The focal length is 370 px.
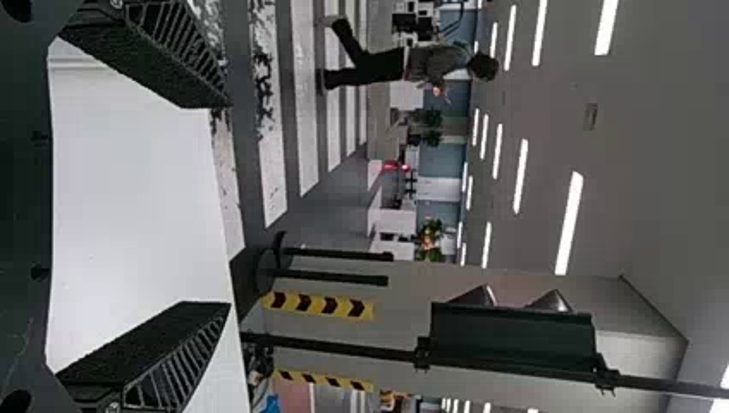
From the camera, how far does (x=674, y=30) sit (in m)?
2.53

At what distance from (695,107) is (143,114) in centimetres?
298.9

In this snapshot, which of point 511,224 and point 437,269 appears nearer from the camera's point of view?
point 437,269

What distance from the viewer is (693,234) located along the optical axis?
7.313 ft

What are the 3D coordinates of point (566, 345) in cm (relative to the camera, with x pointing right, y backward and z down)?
(89.4, -163.9, 62.2)

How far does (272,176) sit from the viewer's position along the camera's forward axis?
8.962ft

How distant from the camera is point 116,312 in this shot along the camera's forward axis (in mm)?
458

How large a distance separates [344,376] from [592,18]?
425.0 centimetres

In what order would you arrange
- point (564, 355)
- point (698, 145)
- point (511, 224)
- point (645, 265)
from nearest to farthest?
point (564, 355) → point (698, 145) → point (645, 265) → point (511, 224)

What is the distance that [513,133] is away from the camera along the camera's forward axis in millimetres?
7177

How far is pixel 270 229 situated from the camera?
276.6cm

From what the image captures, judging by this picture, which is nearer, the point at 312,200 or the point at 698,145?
the point at 698,145

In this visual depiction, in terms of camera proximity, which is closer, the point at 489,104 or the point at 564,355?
the point at 564,355

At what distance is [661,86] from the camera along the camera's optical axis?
8.634 ft

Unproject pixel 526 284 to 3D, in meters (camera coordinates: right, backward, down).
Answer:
(1.258, -2.881, 0.621)

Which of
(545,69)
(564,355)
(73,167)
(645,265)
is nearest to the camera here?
(73,167)

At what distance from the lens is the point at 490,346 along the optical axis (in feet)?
5.55

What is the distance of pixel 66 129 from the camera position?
38.2cm

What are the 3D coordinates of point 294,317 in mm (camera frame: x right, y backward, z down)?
(-510, -2722, 824)

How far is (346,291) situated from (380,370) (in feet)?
2.01

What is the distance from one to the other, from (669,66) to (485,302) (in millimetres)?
2189

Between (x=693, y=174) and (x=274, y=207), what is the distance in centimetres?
274.8

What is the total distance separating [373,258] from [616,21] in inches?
120.03
